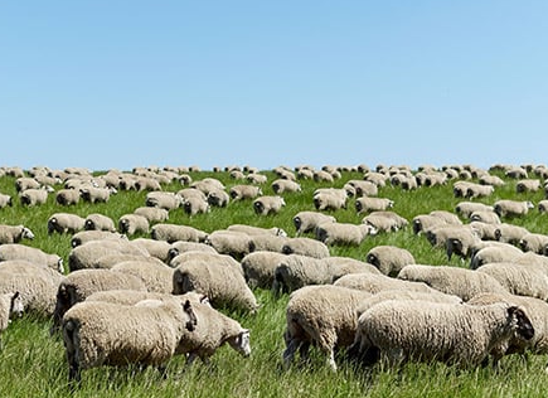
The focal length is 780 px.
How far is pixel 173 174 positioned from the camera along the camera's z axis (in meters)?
36.9

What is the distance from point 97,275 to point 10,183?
23096mm

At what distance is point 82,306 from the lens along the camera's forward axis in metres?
7.94

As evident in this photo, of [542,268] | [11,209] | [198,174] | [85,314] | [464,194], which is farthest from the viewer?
[198,174]

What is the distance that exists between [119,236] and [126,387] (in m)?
9.15

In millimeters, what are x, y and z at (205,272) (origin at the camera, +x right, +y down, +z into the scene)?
(-1057, 1136, 12021)

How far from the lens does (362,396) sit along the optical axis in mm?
7587

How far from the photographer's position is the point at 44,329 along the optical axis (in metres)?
10.7

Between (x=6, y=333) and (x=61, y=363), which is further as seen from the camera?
(x=6, y=333)

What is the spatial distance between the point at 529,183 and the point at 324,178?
346 inches

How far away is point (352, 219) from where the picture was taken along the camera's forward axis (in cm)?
2480

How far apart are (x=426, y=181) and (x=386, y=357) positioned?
2871 centimetres

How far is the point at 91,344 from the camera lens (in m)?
7.69

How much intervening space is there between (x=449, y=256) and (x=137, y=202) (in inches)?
476

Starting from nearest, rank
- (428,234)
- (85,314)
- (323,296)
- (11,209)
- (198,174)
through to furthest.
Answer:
(85,314) < (323,296) < (428,234) < (11,209) < (198,174)

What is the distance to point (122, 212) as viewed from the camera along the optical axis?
24770mm

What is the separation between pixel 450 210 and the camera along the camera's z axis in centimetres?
2795

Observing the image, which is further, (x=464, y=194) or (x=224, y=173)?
(x=224, y=173)

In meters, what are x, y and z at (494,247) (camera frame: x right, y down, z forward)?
(4.35, 0.95, 16.12)

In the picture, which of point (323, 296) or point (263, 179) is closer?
point (323, 296)

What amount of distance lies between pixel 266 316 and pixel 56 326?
3253 mm

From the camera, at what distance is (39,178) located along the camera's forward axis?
106 ft

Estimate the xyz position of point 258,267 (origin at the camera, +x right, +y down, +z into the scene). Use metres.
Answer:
(-0.30, 1.28, 14.63)
